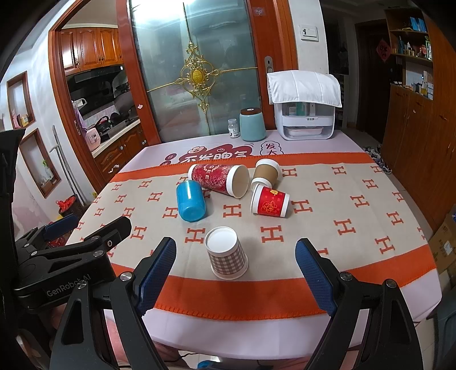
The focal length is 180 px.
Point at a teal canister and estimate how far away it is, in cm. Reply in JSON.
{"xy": [252, 125], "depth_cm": 69.9}
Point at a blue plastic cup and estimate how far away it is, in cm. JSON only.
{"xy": [190, 201], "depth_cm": 40.9}
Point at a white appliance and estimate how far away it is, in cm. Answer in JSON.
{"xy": [304, 119], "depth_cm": 62.6}
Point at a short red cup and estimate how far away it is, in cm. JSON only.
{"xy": [270, 203], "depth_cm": 37.2}
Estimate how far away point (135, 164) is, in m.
0.78
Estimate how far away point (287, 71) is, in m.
0.56
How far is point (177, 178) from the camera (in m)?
0.60
